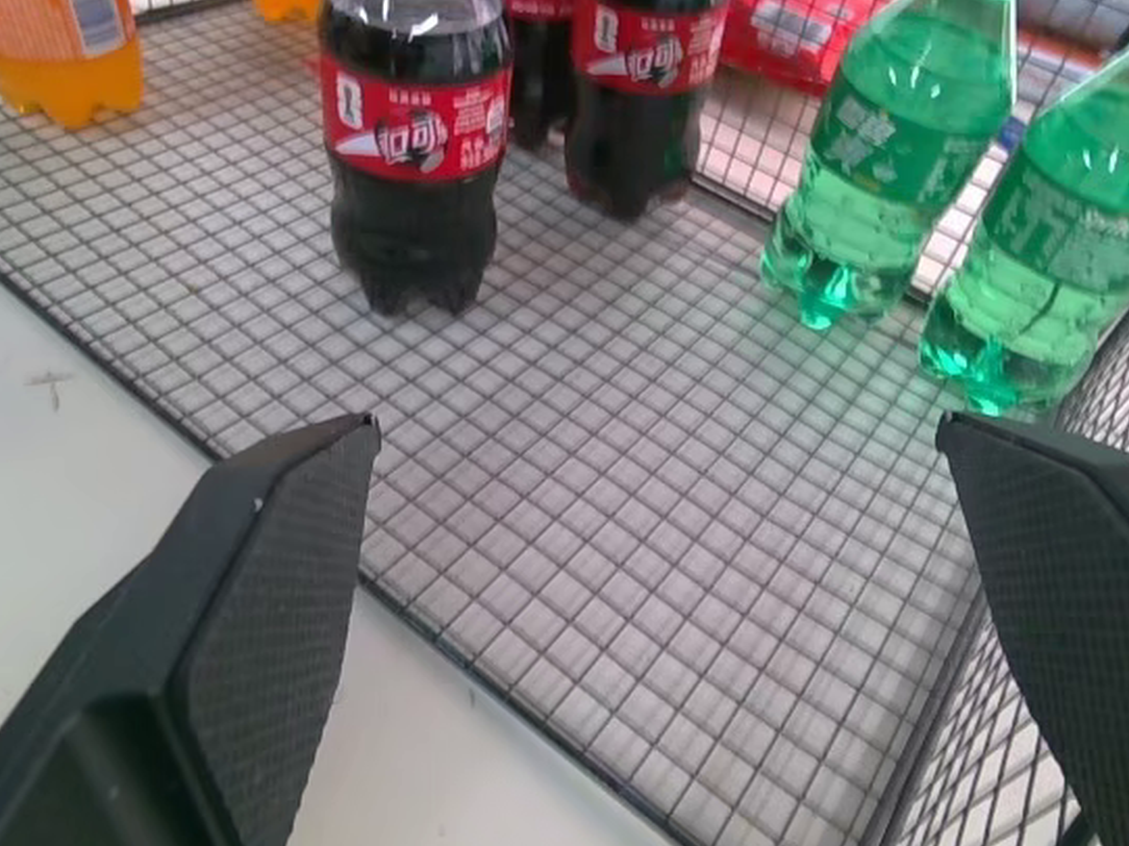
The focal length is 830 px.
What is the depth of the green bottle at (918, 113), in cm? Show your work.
Actual size ≈ 5.8 cm
Opposite edges: (840, 68), (982, 151)
Size in pixels = sqrt((982 - 840)^2 + (151 - 68)^2) = 164 px
Depth = focal length * actual size / size in pixels = 830 * 5.8 / 164 = 29.4 cm
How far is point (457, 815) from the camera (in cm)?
20.5
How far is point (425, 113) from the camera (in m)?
0.259
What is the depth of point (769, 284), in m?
0.381
